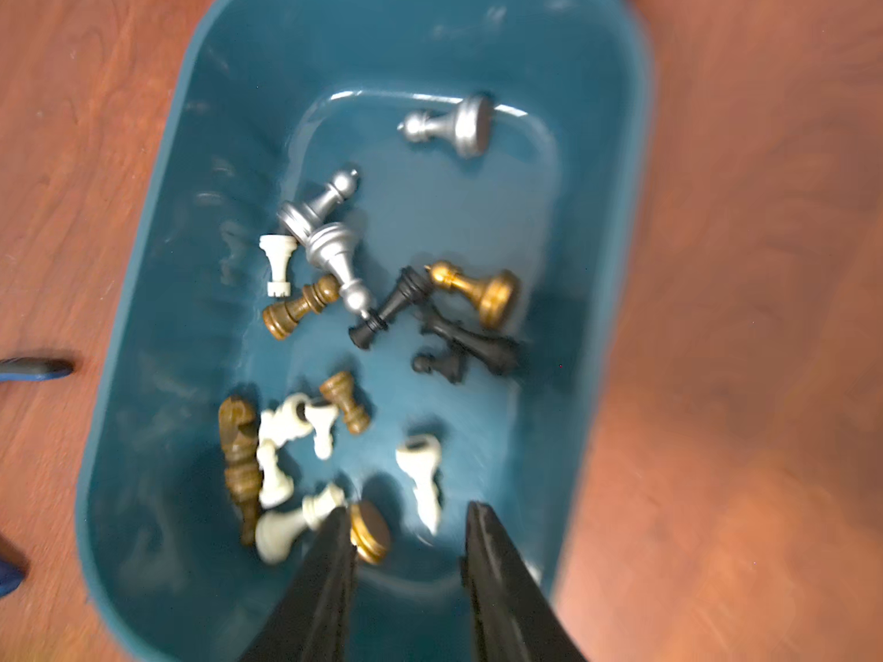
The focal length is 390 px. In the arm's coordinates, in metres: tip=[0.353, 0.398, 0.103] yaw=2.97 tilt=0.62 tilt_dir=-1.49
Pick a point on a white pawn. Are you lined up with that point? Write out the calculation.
White pawn: pixel (280, 528)
Going straight down, the gripper lands at: (448, 455)
Gap right in the picture ≈ -0.077 m
Gap up in the picture ≈ -0.033 m
Picture right, in the arm's axes = (cos(yaw), sin(yaw)) = (cos(2.97), sin(2.97)) = (-0.985, 0.171)
Picture up, in the arm's axes = (-sin(yaw), cos(yaw)) = (-0.171, -0.985)
Move = gap right · picture right + gap up · picture up = -0.077 · (-0.985, 0.171) + (-0.033) · (-0.171, -0.985) = (0.081, 0.019) m
Target = tip + move = (0.353, 0.398) + (0.081, 0.019) = (0.434, 0.417) m
Length of the move = √(0.081² + 0.019²) = 0.083 m
Lined up (within 0.02 m)? 0.083 ≥ 0.02, so no
